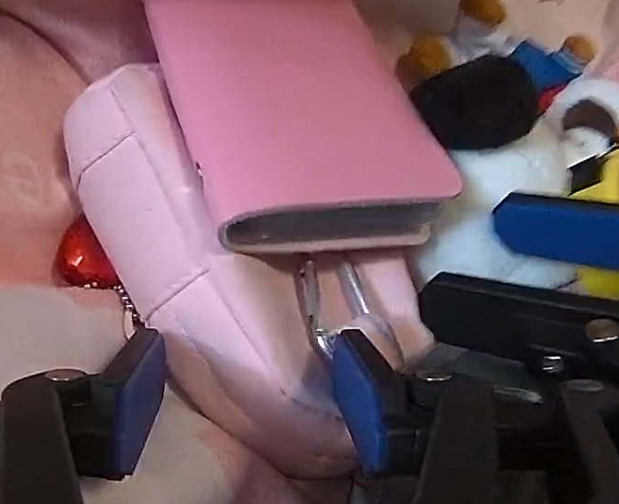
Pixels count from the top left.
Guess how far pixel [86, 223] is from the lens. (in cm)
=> 16.9 centimeters.
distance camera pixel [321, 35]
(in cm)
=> 18.9 centimeters.
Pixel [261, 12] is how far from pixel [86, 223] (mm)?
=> 75 millimeters.
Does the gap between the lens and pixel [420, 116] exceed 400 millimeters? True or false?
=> False.
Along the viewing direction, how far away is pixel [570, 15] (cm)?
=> 32.9 centimeters.
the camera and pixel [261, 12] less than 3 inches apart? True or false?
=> False.
